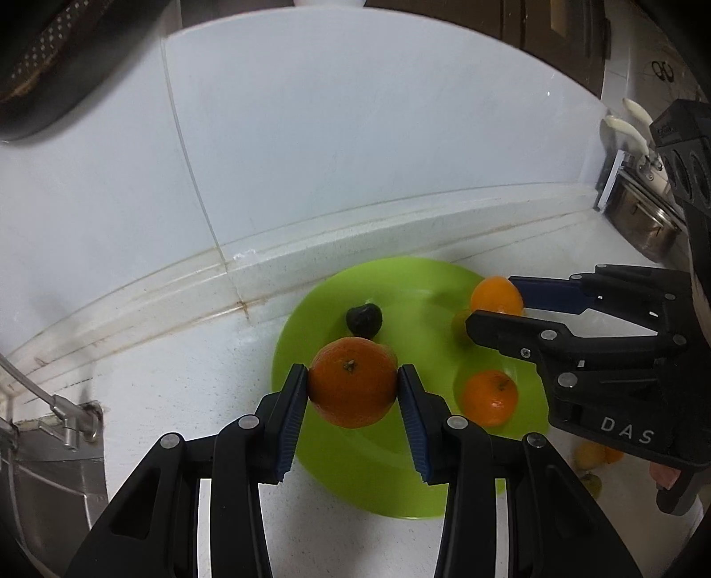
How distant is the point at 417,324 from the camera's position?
22.3 centimetres

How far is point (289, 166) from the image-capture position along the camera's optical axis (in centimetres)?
18.8

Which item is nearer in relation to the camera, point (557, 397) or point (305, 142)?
point (557, 397)

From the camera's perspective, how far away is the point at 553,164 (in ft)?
0.958

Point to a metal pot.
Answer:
[645, 222]

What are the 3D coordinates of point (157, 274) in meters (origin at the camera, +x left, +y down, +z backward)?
(0.175, -0.025, -0.199)

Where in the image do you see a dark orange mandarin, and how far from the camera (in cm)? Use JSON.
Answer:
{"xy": [352, 381], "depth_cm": 9.8}

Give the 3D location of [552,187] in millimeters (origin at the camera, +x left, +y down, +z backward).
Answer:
(-322, -183, -323)

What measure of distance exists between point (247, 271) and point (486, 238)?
0.924ft

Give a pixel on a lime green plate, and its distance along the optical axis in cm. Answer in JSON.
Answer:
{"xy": [378, 476], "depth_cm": 14.0}

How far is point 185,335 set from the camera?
0.227 metres

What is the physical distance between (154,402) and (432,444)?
23.0cm

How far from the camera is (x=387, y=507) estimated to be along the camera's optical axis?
12.2cm

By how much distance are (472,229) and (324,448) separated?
0.285m

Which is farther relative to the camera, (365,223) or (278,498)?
(365,223)

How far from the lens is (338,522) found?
130 millimetres

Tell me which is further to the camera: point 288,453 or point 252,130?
point 252,130

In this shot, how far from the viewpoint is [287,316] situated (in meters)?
0.241

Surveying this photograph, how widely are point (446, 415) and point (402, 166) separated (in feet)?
0.711

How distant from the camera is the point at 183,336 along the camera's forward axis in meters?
0.226
